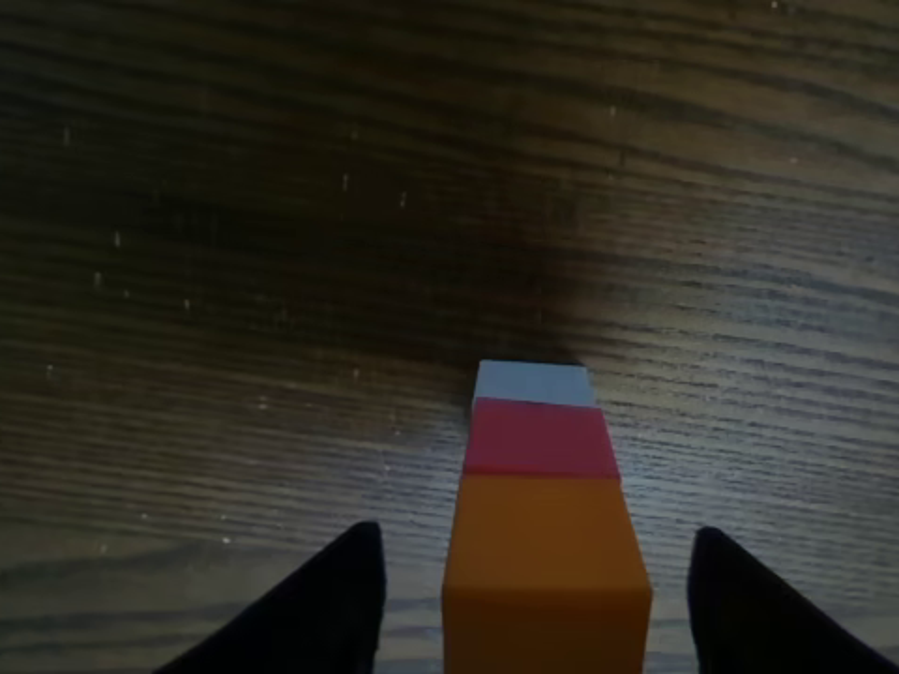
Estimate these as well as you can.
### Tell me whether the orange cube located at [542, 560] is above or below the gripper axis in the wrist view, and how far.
up by 1.5 centimeters

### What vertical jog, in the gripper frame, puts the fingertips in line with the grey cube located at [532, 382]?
up by 0.6 centimeters

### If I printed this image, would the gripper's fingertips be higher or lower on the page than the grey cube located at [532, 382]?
lower

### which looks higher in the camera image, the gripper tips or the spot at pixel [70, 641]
the gripper tips

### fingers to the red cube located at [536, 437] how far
2.2 centimeters

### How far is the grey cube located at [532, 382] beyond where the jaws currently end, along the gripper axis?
4.6 centimeters

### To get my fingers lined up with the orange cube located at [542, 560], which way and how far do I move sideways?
right by 0.2 centimeters

